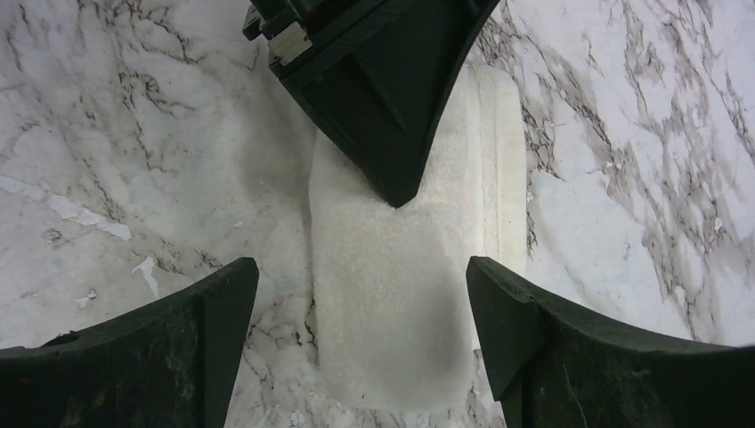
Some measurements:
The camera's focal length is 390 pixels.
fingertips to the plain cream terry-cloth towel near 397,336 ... 41mm
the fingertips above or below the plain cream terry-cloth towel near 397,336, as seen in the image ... above
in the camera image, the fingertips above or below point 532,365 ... above
